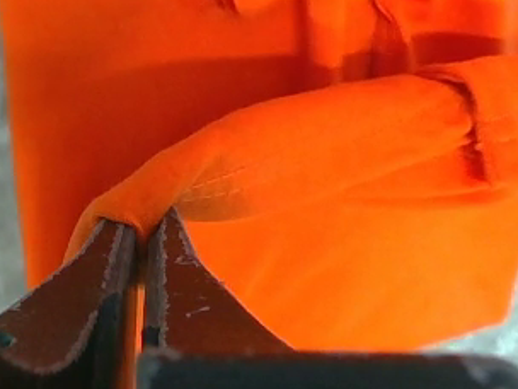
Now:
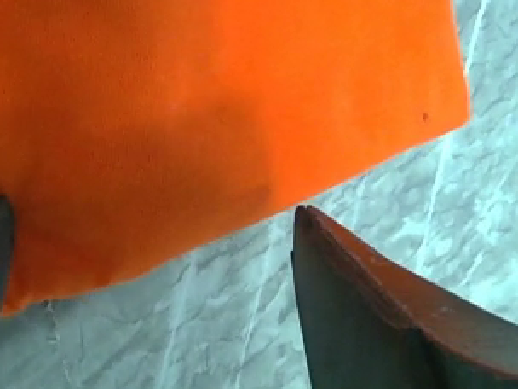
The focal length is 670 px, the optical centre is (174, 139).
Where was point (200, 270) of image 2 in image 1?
hidden
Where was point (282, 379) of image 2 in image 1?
out of view
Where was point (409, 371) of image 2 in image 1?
on the gripper
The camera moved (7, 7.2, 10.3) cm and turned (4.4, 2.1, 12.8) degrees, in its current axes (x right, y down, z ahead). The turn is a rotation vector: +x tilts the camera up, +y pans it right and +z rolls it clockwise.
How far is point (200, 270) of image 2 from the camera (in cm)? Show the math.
In image 1: hidden, so can't triangulate
Depth ≈ 19.1 cm
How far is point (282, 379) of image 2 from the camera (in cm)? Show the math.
In image 1: out of view, so can't triangulate
Depth ≈ 21.8 cm
